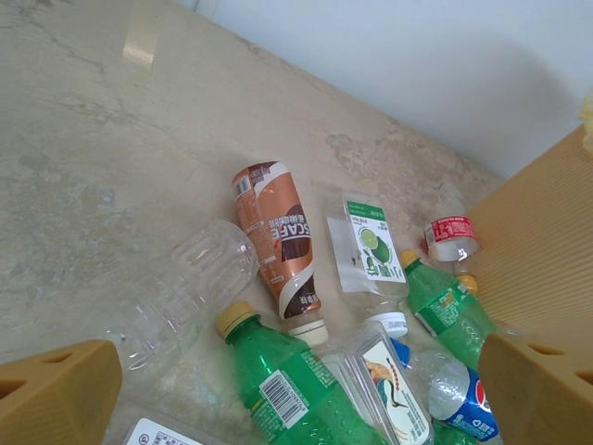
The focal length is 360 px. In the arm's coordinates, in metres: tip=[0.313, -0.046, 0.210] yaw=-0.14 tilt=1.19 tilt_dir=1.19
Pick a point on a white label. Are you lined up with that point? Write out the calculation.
White label: at (409, 419)
Spot straight below the gripper: (156, 431)
Gap right in the picture ≈ 0.172 m
Gap up in the picture ≈ 0.018 m
Picture right, in the arm's axes = (cos(yaw), sin(yaw)) = (cos(-0.14), sin(-0.14)) = (0.990, -0.140)
Picture up, in the arm's axes = (-sin(yaw), cos(yaw)) = (0.140, 0.990)
Move = gap right * picture right + gap up * picture up = 0.172 * (0.990, -0.140) + 0.018 * (0.140, 0.990) = (0.173, -0.006) m
New position = tip + move = (0.313, -0.046) + (0.173, -0.006) = (0.486, -0.052) m
Distance to move = sqrt(0.173^2 + (-0.006)^2) = 0.173 m
Lined up (within 0.02 m)? 0.173 >= 0.02, so no
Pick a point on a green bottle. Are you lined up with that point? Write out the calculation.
Green bottle: at (297, 403)
Spot straight below the gripper: (156, 431)
Gap right in the picture ≈ 0.077 m
Gap up in the picture ≈ 0.019 m
Picture right, in the arm's axes = (cos(yaw), sin(yaw)) = (cos(-0.14), sin(-0.14)) = (0.990, -0.140)
Picture up, in the arm's axes = (-sin(yaw), cos(yaw)) = (0.140, 0.990)
Move = gap right * picture right + gap up * picture up = 0.077 * (0.990, -0.140) + 0.019 * (0.140, 0.990) = (0.079, 0.008) m
New position = tip + move = (0.313, -0.046) + (0.079, 0.008) = (0.392, -0.038) m
Distance to move = sqrt(0.079^2 + 0.008^2) = 0.079 m
Lined up (within 0.02 m)? 0.079 >= 0.02, so no
